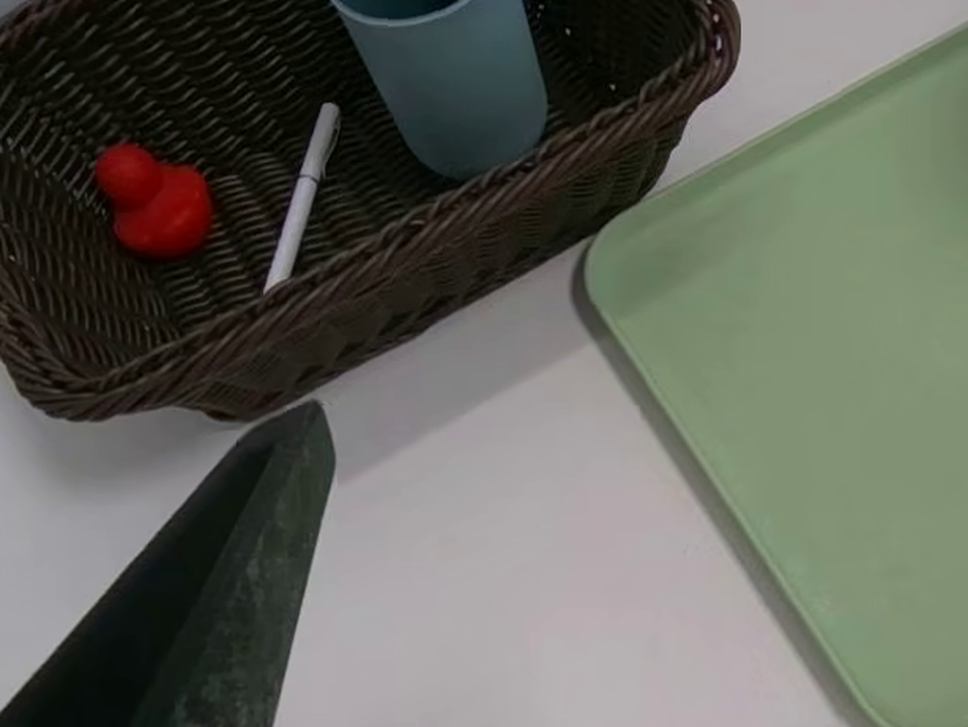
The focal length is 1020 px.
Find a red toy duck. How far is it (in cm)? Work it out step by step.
Location: (160, 197)
Opposite edges: (138, 145), (177, 256)
Apparent span = sqrt((177 - 138)**2 + (256 - 145)**2) = 118 px
Actual span ~ 5.0 cm
Distance from the camera = focal length * actual span / apparent span = 1020 * 5.0 / 118 = 43.2 cm
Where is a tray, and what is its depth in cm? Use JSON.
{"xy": [959, 268], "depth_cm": 43.5}
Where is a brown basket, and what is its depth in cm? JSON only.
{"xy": [180, 52], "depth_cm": 45.0}
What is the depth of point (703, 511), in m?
0.413
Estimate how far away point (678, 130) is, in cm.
42.2
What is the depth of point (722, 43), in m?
0.375
